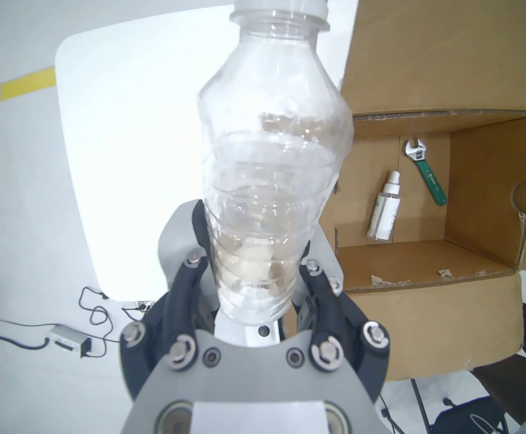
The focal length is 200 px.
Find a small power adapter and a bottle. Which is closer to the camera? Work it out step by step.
Small power adapter: pixel (70, 339), depth ≈ 119.3 cm
Bottle: pixel (388, 201), depth ≈ 34.4 cm
Compare the depths: 34.4 < 119.3
Closer: bottle
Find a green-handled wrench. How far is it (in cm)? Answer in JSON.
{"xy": [417, 154], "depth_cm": 34.6}
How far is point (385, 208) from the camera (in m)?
0.348
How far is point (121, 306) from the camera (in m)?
1.198
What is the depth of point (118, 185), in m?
0.411
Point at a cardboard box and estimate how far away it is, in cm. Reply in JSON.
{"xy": [439, 72], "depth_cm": 17.0}
